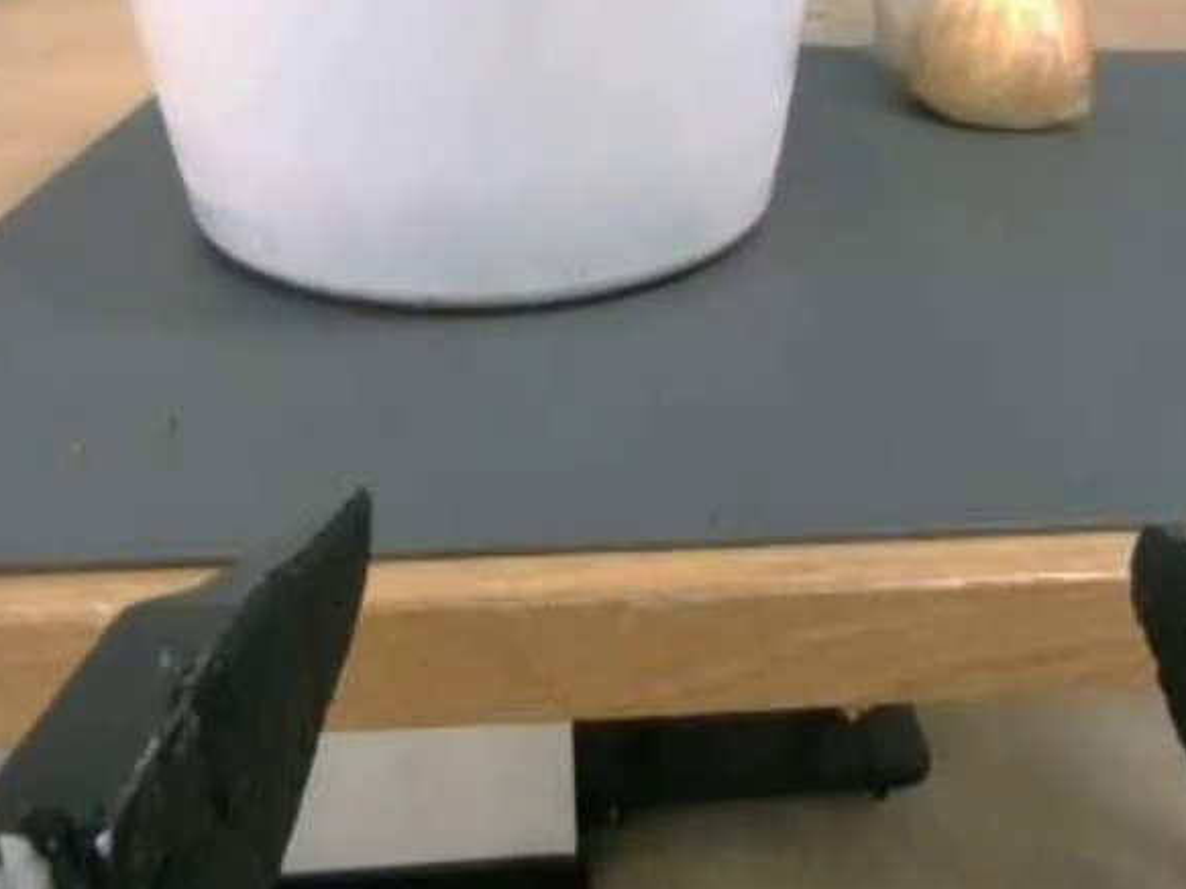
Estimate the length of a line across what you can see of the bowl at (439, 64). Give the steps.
Physical span ≈ 18.3 cm
Edge pixels: (149, 64), (795, 64)
Span in the image = 795 - 149 = 646 px
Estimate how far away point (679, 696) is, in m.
0.201
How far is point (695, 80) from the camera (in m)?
0.267
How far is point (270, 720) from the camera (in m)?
0.102
